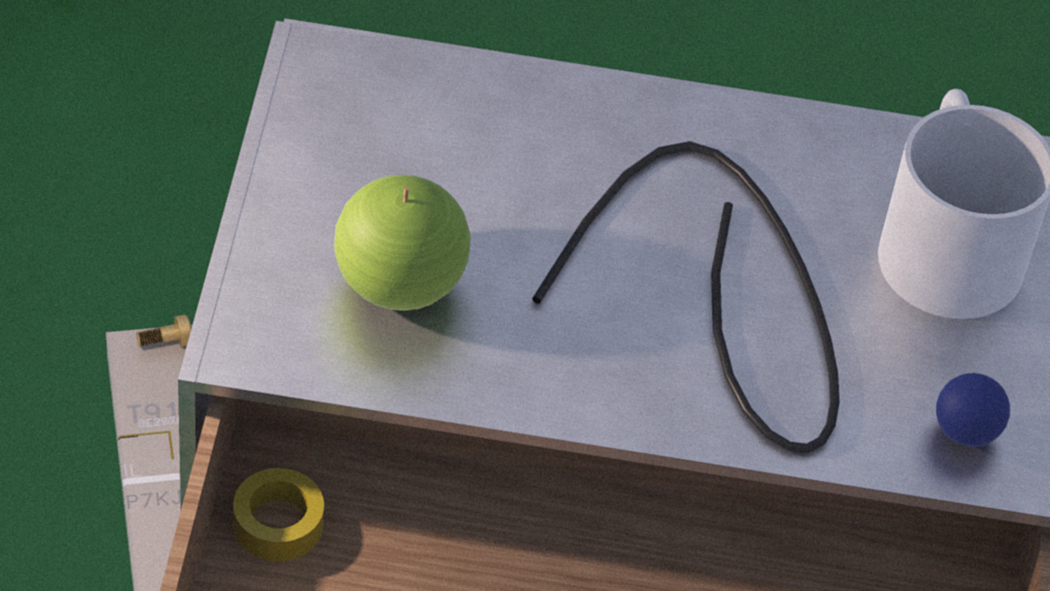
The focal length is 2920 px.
Q1. Report the depth value at the ball at pixel x=973, y=410.
A1. I'd say 1.56 meters.

Q2. Depth reading at the bolt at pixel x=166, y=333?
A2. Around 2.12 meters.

Q3. From the camera, how far is the surface at x=127, y=381?
A3. The surface at x=127, y=381 sits about 2.11 meters away.

Q4. Along the viewing direction, how far away is the surface at x=148, y=324?
A4. Somewhere near 3.12 meters.

